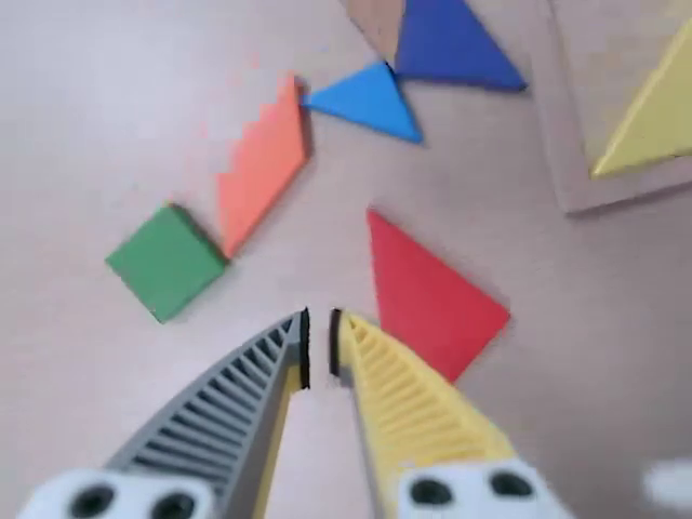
- sensor-to-point (178,420) distance: 8.8cm
- estimated depth of point (174,76): 19.4cm
- farther of point (416,172) and point (229,489): point (416,172)
- point (178,420) → point (416,172) length: 13.0cm
- foreground pick, point (490,342) vs point (413,427): point (413,427)
